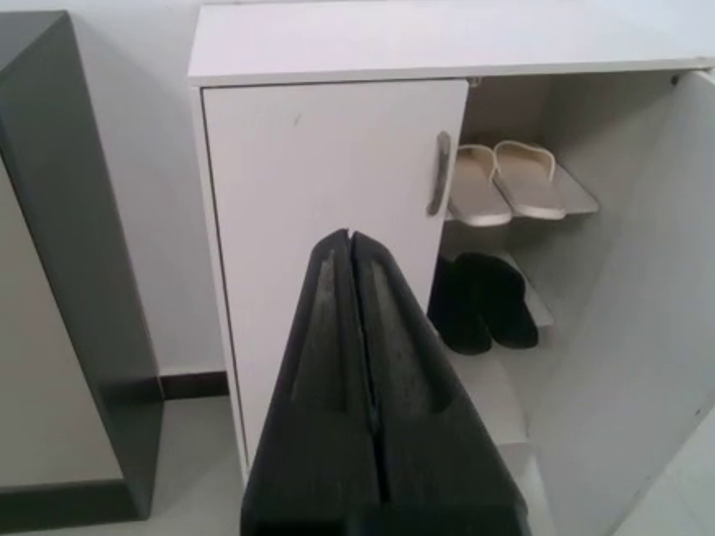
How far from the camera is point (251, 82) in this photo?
475mm

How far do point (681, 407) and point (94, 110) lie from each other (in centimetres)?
83.9

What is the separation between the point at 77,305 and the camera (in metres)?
0.620

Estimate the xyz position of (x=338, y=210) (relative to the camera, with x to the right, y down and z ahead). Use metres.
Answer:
(-0.022, -0.061, 0.571)

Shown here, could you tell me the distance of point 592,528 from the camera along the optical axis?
0.821 meters

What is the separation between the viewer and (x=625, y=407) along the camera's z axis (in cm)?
71.9

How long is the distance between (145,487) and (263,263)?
53.7 centimetres

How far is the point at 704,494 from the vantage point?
3.456ft

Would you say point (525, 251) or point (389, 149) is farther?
point (525, 251)

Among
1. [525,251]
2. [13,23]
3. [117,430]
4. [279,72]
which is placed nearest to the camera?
[279,72]

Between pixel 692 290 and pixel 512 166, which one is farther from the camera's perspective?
pixel 512 166

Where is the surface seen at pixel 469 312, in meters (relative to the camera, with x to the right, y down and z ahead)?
(0.168, 0.068, 0.826)

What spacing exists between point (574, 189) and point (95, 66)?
671 millimetres

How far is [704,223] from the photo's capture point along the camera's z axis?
0.576 m

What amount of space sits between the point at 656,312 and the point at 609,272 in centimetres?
8.4

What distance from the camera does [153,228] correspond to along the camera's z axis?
0.848 metres

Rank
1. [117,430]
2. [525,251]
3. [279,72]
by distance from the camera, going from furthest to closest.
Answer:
1. [525,251]
2. [117,430]
3. [279,72]

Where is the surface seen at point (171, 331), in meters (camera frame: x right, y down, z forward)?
(-0.357, 0.123, 0.986)

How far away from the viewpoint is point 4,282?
545 millimetres

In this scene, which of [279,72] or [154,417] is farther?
[154,417]

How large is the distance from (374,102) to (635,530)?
2.977ft

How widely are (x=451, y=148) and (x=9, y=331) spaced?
21.33 inches

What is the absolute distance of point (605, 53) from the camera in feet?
1.818
